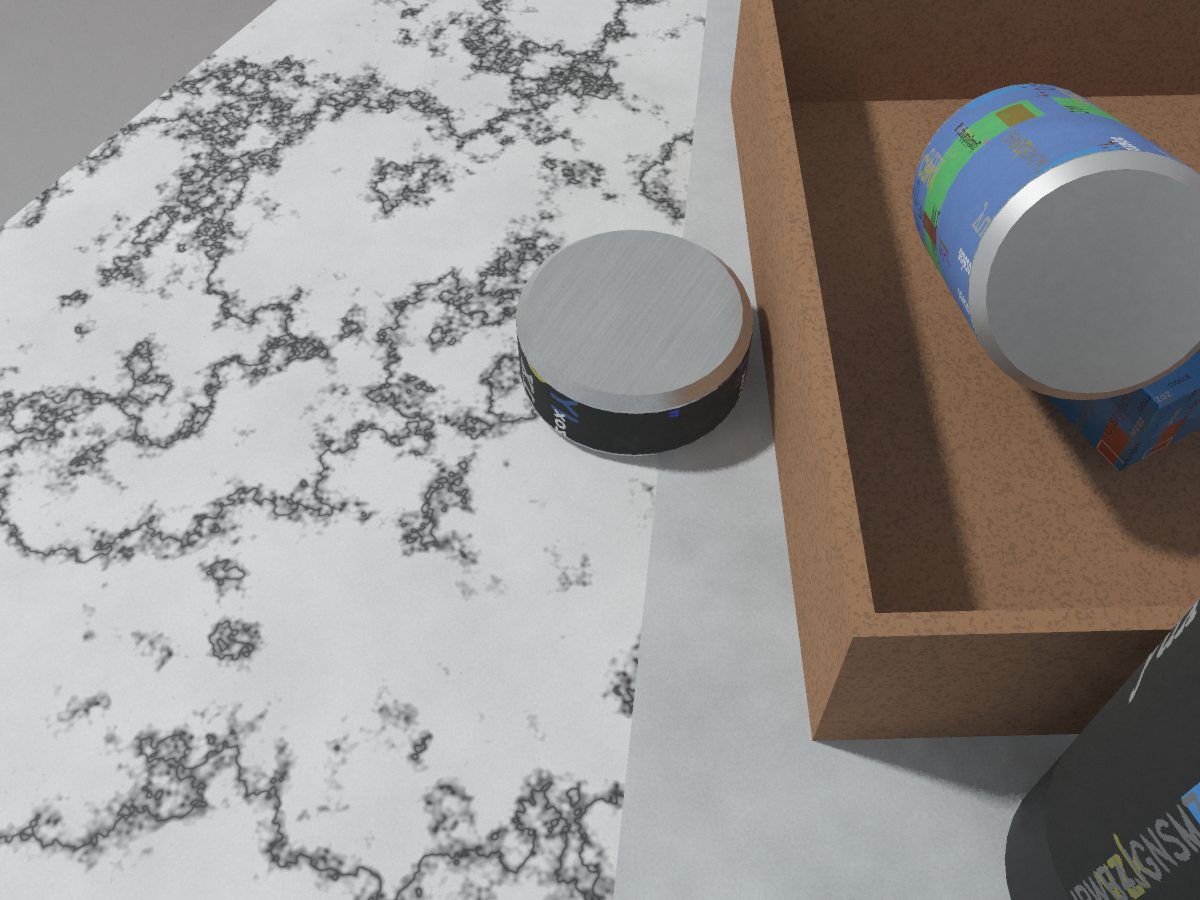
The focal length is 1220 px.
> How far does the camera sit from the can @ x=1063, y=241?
338 millimetres
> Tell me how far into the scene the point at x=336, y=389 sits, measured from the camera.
458 millimetres
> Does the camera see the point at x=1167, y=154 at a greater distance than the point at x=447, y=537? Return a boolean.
false
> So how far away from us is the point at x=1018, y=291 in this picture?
345 millimetres
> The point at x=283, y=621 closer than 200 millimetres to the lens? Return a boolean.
false
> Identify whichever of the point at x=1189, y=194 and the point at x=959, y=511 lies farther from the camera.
the point at x=959, y=511
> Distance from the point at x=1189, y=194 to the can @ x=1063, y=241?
34 millimetres
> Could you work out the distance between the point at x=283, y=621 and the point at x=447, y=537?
61 millimetres
